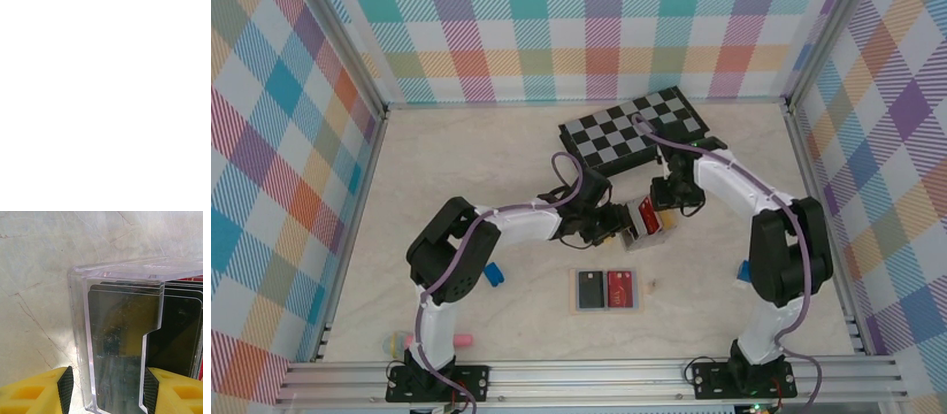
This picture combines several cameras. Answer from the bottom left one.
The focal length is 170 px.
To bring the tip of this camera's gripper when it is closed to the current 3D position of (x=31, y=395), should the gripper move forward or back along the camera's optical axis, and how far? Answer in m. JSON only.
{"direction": "back", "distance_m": 0.023}

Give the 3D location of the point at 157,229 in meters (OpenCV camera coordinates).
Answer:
(0.042, -0.063, 0.124)

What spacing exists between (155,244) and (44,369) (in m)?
0.117

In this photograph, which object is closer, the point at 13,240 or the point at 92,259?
the point at 13,240

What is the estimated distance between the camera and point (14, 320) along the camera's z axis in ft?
0.257

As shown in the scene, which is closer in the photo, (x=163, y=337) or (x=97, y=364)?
(x=163, y=337)

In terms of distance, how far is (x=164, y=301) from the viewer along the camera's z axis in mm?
72

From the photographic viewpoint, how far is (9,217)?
2.64 inches

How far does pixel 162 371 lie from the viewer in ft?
0.260

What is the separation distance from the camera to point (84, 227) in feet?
0.287

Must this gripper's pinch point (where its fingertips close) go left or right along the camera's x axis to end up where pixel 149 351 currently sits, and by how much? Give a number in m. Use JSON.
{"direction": "right", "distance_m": 0.020}

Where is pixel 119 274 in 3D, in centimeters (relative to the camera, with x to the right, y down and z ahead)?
(0.9, -1.9, 8.4)

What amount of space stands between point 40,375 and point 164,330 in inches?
2.39

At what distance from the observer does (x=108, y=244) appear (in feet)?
0.328

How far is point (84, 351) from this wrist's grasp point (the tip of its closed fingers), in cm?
2.5

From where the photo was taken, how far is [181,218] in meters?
0.139

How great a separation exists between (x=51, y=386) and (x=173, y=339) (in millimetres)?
56

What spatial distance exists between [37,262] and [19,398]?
58 mm

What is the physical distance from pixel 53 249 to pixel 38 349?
52mm

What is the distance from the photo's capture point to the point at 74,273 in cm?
9.1

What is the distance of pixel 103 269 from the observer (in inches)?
3.82

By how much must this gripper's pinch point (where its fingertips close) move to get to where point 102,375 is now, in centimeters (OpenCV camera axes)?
(-0.3, 0.4, 1.1)

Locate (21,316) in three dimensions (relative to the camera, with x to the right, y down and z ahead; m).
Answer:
(-0.038, 0.002, 0.080)

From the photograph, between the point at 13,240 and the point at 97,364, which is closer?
the point at 13,240
